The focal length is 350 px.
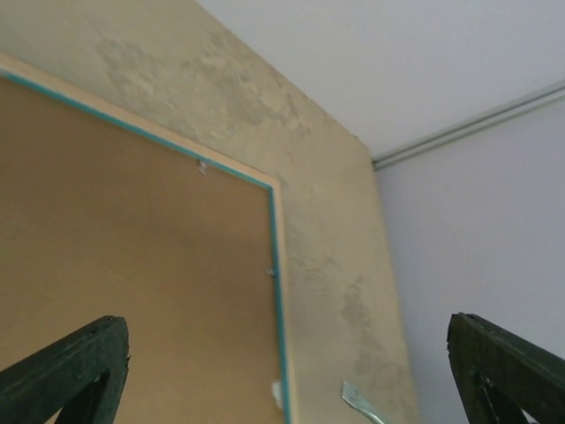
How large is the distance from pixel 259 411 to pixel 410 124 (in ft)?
2.248

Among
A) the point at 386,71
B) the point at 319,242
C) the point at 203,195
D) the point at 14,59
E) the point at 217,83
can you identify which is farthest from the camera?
the point at 386,71

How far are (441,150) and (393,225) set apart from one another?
0.214 meters

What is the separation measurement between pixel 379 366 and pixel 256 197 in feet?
1.243

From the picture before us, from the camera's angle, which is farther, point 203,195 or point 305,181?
point 305,181

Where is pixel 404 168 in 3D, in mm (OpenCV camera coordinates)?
(309, -114, 878)

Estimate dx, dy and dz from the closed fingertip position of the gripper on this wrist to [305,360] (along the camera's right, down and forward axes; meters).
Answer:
(0.026, 0.157, 0.349)

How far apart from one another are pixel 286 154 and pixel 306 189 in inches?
2.68

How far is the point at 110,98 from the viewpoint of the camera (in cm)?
33.3

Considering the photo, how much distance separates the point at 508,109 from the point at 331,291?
0.579 m

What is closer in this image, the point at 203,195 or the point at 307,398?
the point at 203,195

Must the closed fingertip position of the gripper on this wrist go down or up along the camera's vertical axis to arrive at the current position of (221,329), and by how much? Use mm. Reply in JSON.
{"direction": "down", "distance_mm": 82}

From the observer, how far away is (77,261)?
10.15 inches

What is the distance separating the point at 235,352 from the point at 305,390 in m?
0.134

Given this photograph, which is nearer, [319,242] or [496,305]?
[319,242]

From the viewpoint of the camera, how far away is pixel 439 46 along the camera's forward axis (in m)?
0.593

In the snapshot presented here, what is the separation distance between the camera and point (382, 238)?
0.778 m

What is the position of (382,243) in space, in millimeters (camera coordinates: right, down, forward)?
(221, 67, 770)

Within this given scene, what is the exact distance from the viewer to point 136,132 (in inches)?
13.11

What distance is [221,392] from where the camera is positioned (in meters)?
0.323

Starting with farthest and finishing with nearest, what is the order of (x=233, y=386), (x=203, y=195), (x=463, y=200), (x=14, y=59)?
(x=463, y=200), (x=203, y=195), (x=233, y=386), (x=14, y=59)

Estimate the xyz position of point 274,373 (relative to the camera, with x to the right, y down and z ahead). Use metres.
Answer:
(-0.011, 0.179, 0.385)

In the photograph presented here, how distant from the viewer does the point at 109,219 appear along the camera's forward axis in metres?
0.287

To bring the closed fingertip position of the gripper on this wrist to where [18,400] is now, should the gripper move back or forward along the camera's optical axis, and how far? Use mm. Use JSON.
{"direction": "back", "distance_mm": 36}

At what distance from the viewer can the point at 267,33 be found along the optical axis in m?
0.549

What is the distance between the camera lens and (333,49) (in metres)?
0.587

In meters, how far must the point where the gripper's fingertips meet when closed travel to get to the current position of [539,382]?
0.056
